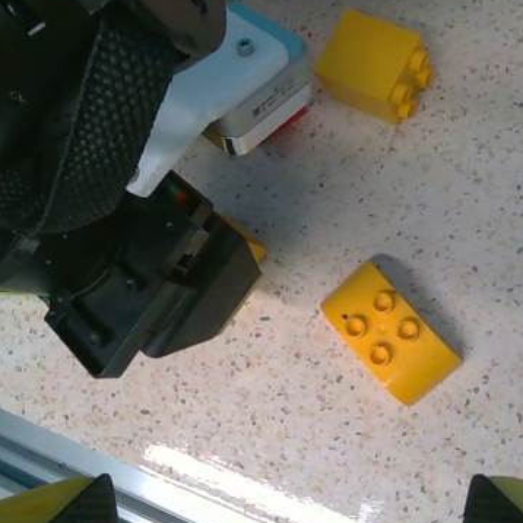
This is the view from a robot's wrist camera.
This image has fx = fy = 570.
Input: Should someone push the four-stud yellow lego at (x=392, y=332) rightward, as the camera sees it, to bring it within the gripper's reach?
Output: no
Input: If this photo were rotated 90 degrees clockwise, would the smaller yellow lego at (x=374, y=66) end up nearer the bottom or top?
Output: bottom
